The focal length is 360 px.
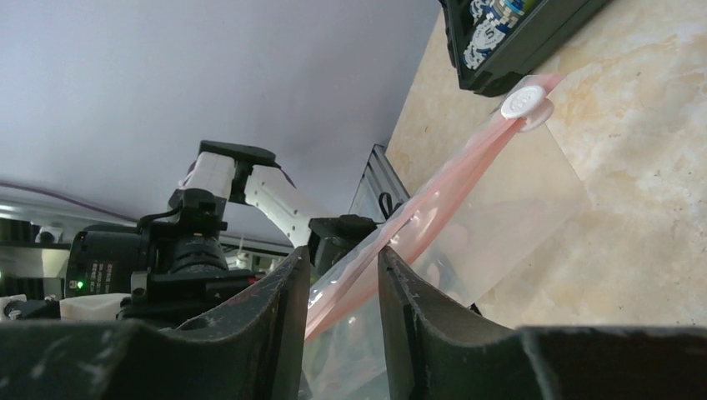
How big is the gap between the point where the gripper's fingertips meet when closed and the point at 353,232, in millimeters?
281

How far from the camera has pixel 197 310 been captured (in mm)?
235

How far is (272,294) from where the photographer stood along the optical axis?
0.299 feet

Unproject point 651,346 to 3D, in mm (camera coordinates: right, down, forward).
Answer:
(27, 13, 32)

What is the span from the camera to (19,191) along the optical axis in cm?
65.9

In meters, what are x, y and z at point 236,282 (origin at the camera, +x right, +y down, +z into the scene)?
(-0.083, 0.057, 0.256)

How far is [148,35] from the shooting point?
57.3cm

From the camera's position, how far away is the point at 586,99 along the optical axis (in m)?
0.29

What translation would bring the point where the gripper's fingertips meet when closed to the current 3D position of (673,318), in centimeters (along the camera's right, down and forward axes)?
(19.3, 4.8, 6.2)

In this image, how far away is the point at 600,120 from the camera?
278mm

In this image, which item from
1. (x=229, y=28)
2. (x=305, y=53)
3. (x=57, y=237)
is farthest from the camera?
(x=57, y=237)

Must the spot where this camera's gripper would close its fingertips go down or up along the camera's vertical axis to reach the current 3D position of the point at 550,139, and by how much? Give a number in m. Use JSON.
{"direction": "up", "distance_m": 0.076}

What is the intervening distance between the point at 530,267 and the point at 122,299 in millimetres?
320

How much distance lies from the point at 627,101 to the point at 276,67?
0.53 metres

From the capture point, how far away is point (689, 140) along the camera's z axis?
0.22m

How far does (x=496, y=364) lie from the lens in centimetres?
4.0

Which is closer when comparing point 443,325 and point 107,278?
point 443,325

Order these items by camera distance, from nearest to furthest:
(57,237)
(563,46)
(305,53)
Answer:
(563,46), (305,53), (57,237)

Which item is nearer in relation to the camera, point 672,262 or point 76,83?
point 672,262

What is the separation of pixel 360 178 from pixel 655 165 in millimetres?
580

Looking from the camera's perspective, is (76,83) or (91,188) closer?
(76,83)

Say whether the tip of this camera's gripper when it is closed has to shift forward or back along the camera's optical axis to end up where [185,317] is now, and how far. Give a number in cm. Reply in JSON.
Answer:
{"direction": "forward", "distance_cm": 8.1}

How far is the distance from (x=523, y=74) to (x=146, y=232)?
389 millimetres

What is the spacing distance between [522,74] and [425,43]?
344mm

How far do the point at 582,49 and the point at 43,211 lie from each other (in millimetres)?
853

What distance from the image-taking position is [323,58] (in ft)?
2.10

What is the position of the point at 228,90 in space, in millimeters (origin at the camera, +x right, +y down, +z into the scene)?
(-224, -199, 638)
